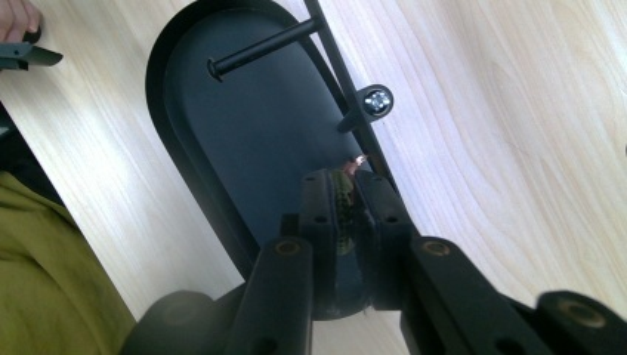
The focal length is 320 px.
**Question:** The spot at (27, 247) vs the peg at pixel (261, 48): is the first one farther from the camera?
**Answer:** yes

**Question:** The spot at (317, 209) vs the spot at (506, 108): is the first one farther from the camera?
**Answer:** no

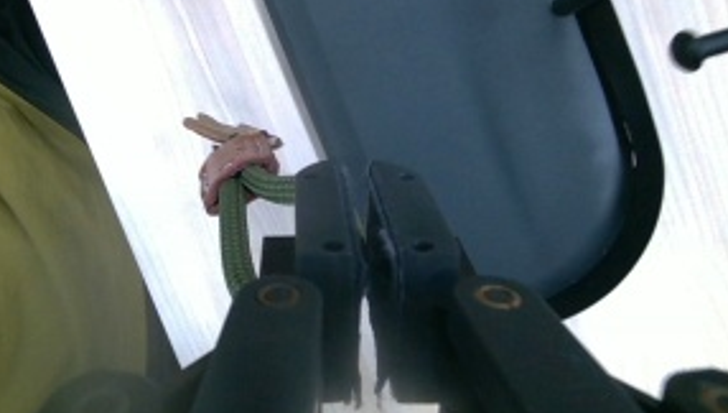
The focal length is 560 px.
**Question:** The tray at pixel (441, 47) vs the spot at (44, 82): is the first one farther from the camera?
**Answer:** no

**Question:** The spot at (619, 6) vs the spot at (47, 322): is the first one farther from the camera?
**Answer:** no

